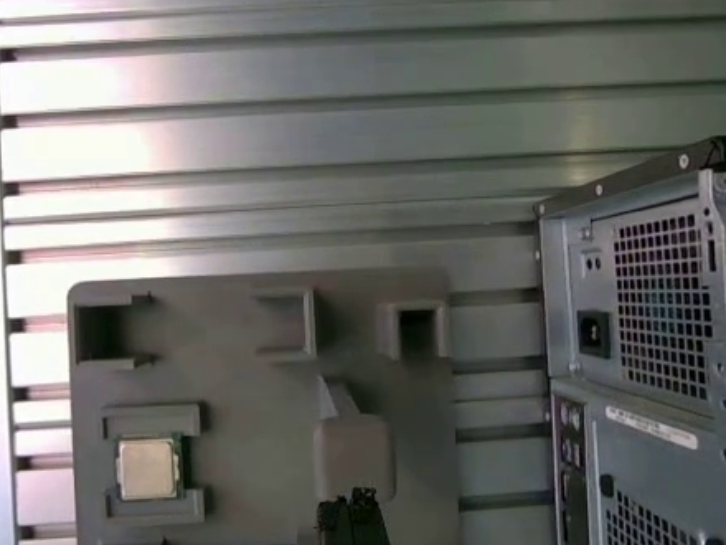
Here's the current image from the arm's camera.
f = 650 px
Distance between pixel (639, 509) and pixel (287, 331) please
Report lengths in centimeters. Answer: 19.5 cm
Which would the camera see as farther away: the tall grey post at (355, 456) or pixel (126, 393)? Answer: pixel (126, 393)
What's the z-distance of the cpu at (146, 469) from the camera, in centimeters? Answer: 34.9 cm
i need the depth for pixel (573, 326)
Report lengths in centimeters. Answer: 38.0 cm
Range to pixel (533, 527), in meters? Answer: 0.390 m
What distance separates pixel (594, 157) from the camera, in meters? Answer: 0.402 m
